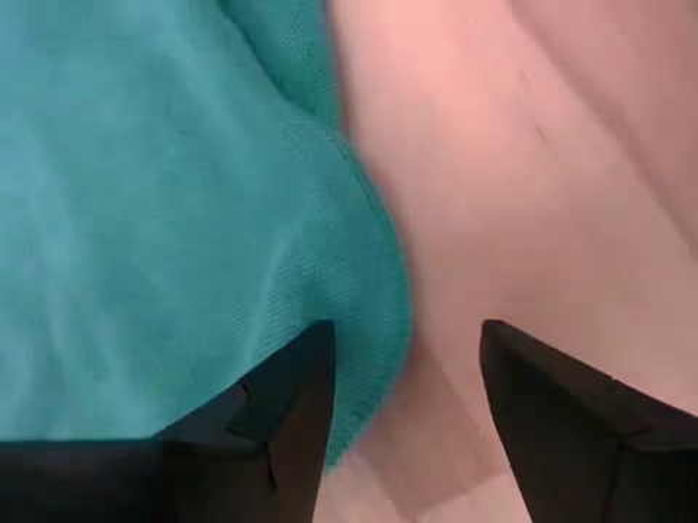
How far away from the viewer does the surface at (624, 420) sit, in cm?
About 6.0 centimeters from the camera.
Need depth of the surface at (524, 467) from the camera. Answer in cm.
Depth: 8.2 centimeters.
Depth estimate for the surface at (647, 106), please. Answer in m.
It's about 0.111 meters away.
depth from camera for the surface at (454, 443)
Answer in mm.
Close to 121 millimeters.
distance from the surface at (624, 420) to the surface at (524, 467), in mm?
Roughly 28 millimeters.
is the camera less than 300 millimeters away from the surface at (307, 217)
Yes
